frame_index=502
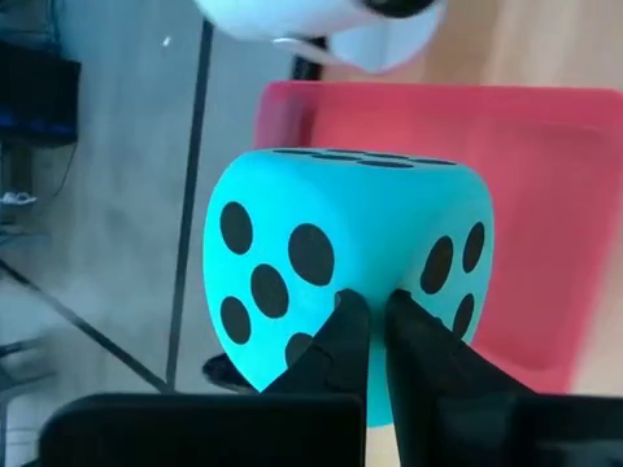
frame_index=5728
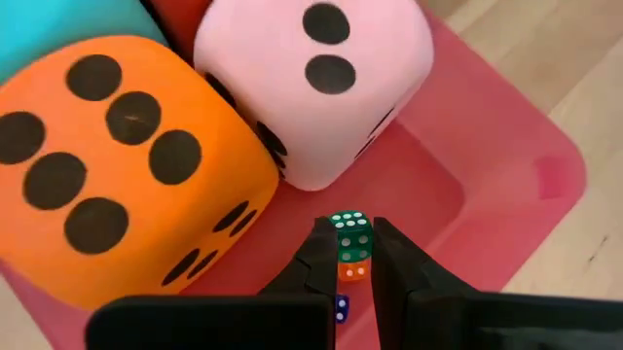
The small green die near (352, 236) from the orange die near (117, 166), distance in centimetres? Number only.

8

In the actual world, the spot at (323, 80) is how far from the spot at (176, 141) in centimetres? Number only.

5

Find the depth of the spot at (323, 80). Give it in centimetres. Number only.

11

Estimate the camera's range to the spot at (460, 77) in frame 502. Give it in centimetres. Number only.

30

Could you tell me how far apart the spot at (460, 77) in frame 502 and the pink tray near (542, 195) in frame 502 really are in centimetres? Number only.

10

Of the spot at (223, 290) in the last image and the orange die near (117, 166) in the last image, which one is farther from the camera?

spot at (223, 290) in the last image

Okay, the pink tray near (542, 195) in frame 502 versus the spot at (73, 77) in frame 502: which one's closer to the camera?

pink tray near (542, 195) in frame 502

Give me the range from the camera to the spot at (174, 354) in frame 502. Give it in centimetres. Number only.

193

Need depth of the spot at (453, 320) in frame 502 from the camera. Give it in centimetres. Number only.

13

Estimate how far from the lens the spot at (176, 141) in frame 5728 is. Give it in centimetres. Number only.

10

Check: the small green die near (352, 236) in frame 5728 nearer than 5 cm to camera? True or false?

false

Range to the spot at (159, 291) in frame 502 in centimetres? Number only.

196

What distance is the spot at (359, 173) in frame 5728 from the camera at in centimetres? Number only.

19

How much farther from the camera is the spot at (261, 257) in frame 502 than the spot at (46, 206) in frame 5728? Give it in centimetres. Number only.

3

